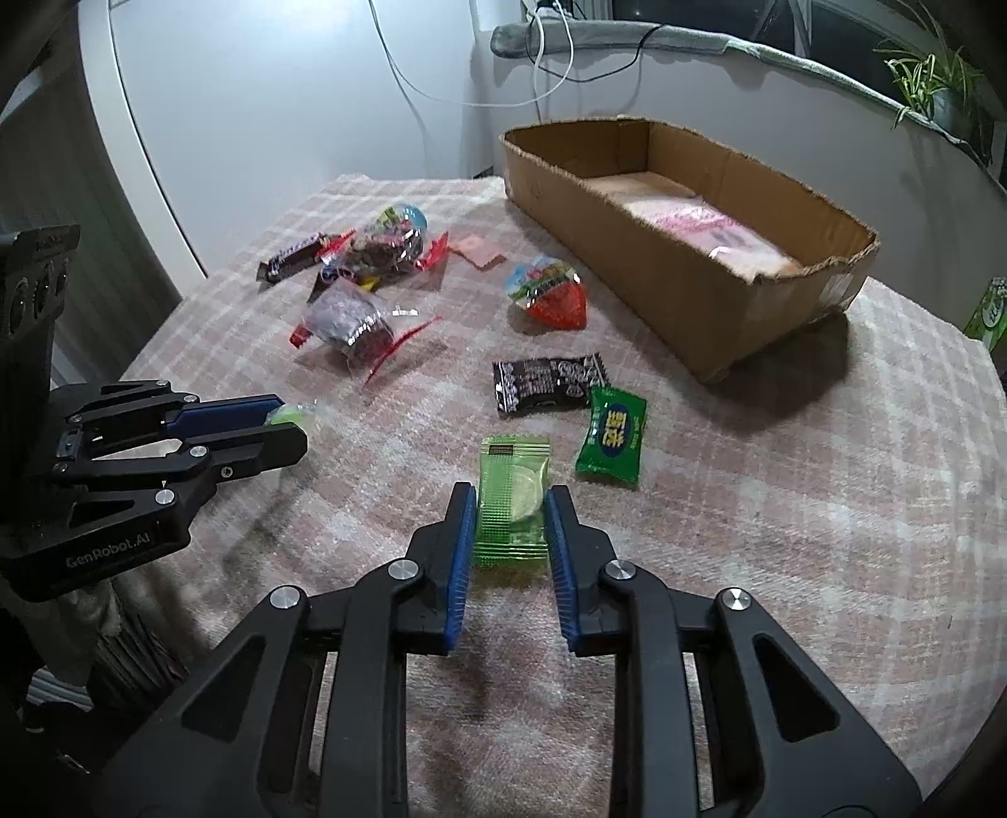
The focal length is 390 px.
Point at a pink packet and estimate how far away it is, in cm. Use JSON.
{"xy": [699, 223], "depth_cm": 18.1}
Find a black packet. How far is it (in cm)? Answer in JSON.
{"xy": [548, 380], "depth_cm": 16.7}
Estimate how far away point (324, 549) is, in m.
0.13
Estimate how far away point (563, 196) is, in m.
0.20
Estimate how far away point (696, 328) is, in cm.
15.3
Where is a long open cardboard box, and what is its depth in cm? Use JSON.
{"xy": [630, 277], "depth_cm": 18.5}
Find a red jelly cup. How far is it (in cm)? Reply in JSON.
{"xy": [551, 299], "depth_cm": 19.5}
